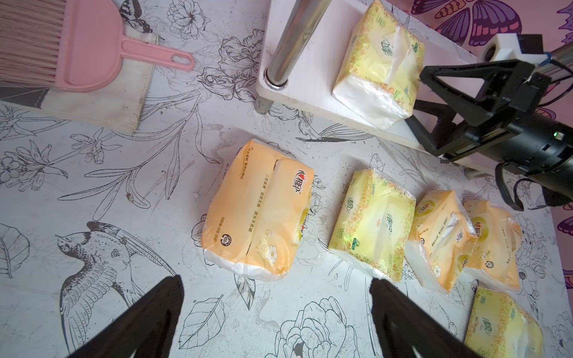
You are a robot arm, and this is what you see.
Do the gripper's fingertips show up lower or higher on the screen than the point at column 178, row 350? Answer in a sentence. In the picture, the gripper's fingertips appear higher than the point at column 178, row 350.
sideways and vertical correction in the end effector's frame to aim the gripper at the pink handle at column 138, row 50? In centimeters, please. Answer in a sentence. To line the gripper up with the pink handle at column 138, row 50 in its own frame, it should move 17.0 centimeters to the left and 10.5 centimeters up.
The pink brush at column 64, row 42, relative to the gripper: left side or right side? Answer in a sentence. Aligning the TCP with the pink brush at column 64, row 42 requires a shift to the left.
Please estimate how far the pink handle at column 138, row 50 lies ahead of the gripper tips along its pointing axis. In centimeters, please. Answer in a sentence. Along the gripper's pointing direction, the pink handle at column 138, row 50 lies ahead of the fingertips by 22.2 centimeters.
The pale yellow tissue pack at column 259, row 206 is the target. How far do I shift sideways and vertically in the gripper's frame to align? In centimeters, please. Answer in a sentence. Aligning the claw with the pale yellow tissue pack at column 259, row 206 in gripper coordinates takes 2.0 centimeters to the left and 3.9 centimeters down.
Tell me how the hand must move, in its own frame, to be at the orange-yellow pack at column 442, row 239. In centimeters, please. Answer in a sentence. In the end effector's own frame, reaching the orange-yellow pack at column 442, row 239 takes a move of 25.7 centimeters to the right, 13.6 centimeters down and 17.3 centimeters forward.
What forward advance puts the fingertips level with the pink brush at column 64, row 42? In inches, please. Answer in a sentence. Only counting the approach direction, the pink brush at column 64, row 42 is forward of the fingertip plane by 7.5 inches.
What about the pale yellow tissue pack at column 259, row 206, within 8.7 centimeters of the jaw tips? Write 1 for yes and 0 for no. 0
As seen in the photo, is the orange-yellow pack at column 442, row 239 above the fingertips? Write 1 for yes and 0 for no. 1.
